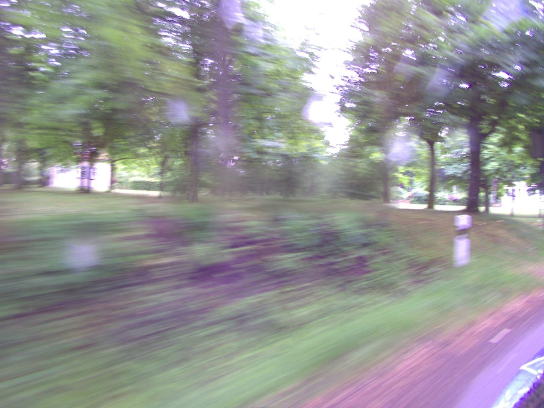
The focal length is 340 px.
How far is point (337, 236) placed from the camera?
703cm

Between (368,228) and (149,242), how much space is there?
527cm

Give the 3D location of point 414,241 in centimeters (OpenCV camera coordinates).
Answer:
(340, 85, 817)

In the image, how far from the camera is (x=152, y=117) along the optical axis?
4.96 m

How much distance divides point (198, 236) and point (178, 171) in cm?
104

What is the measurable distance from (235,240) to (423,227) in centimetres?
584

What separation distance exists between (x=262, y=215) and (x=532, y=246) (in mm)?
7946

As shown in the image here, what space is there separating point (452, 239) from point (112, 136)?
20603mm

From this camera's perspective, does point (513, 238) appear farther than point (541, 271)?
Yes

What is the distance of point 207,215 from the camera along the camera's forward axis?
5776 millimetres

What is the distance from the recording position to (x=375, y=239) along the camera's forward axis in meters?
7.63

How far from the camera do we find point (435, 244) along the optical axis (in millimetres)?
8151

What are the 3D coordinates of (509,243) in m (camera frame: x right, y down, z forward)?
(6.43, 1.04, 9.40)

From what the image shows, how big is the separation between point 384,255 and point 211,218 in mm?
3901

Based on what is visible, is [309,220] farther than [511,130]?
No

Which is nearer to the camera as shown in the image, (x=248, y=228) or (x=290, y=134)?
(x=248, y=228)

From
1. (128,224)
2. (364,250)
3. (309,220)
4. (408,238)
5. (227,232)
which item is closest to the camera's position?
(128,224)

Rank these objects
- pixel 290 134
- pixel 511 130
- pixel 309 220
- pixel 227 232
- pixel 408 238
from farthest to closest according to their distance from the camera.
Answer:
1. pixel 290 134
2. pixel 511 130
3. pixel 408 238
4. pixel 309 220
5. pixel 227 232

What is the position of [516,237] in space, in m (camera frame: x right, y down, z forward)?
(7.03, 0.93, 9.95)

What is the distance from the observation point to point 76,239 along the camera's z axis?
4431mm

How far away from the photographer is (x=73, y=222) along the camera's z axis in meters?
4.69

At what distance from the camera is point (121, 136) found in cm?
2677

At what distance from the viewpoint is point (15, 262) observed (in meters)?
3.72
